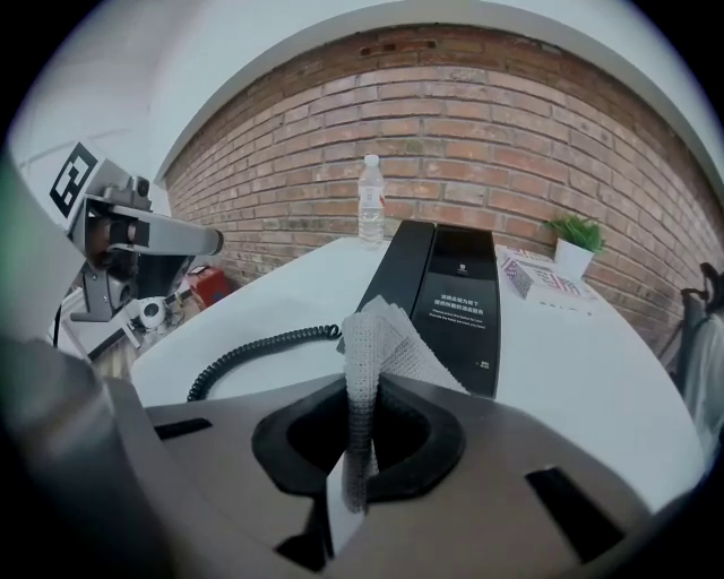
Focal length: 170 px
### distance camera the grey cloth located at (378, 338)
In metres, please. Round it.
Somewhere near 0.09 m.

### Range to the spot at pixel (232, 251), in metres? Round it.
I'd say 0.92 m.

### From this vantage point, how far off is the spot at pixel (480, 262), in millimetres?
Looks like 154 mm.

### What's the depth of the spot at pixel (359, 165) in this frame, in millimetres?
Estimated at 453 mm.

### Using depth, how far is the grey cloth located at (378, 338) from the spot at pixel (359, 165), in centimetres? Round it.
About 54 cm apart.

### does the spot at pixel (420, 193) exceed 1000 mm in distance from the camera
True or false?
false

